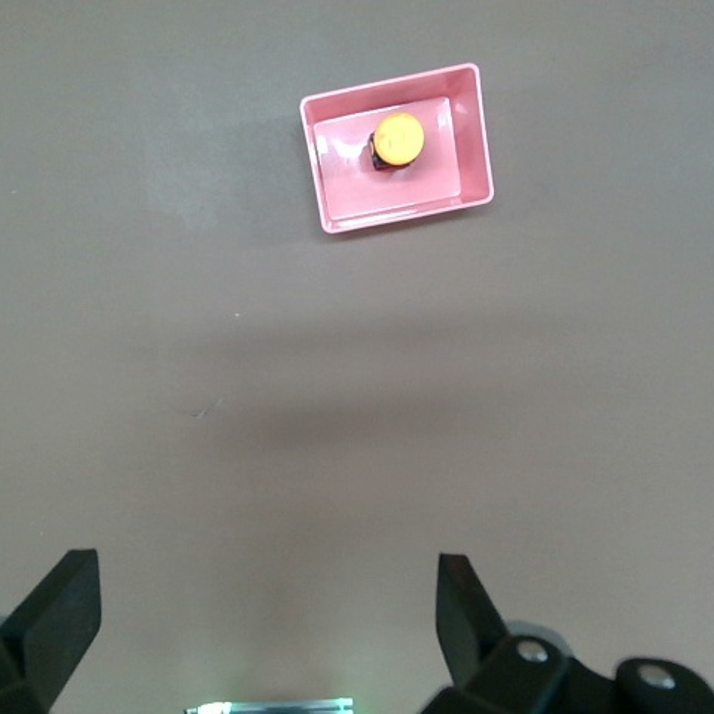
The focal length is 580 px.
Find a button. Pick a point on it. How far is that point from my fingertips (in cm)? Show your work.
Where the fingertips would meet: pixel (273, 568), depth ≈ 16.4 cm
Button: pixel (397, 137), depth ≈ 45.0 cm
Forward = object depth − fingertip depth = 45.0 − 16.4 = 28.6 cm
Right of the fingertips ≈ 7.8 cm
Down from the fingertips ≈ -23.4 cm
Total distance = √(forward² + right² + down²) = √(28.6² + 7.8² + (-23.4)²) = 37.8 cm
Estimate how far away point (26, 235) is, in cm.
54.5
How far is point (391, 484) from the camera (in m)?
0.604
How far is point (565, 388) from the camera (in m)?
0.581
